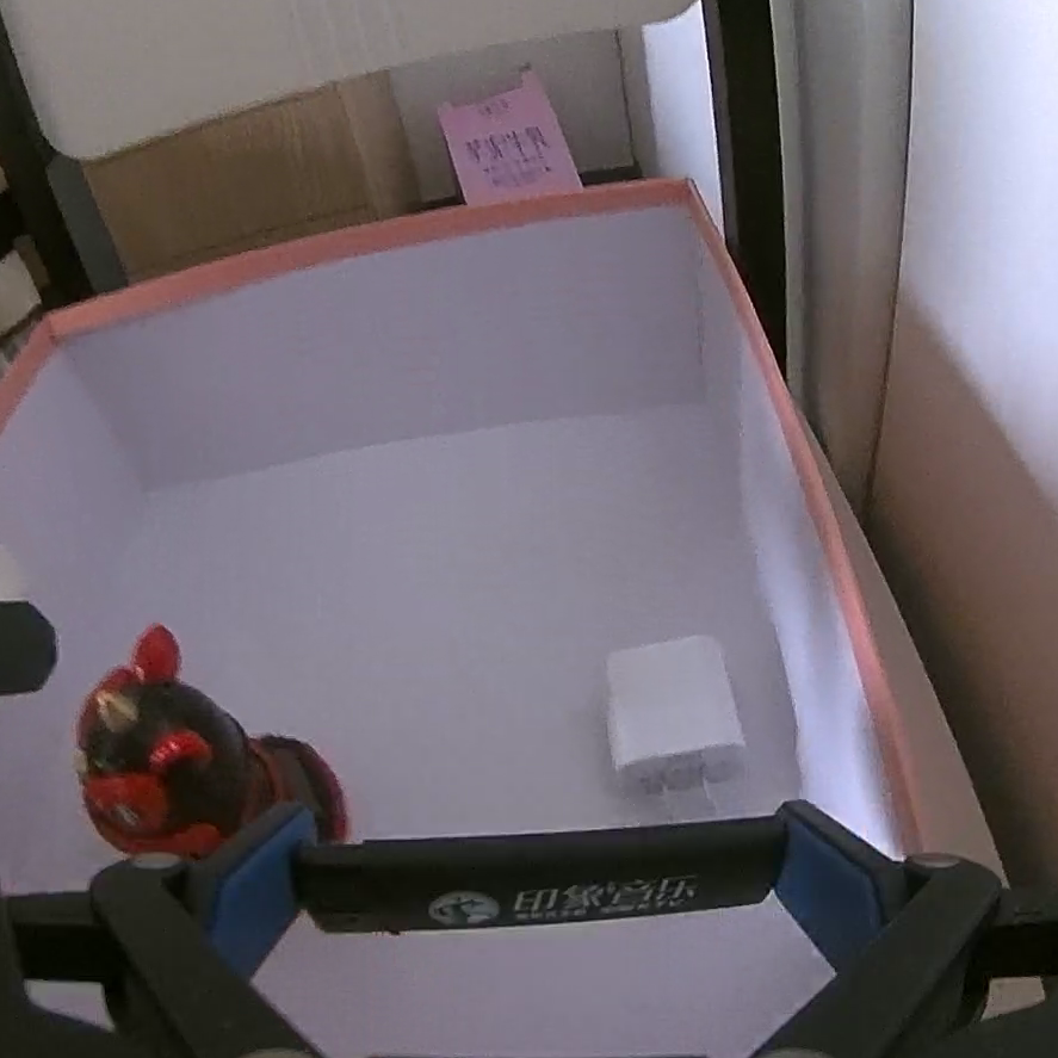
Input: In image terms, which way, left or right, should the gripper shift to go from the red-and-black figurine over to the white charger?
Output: right
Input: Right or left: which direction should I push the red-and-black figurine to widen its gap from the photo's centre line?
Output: left
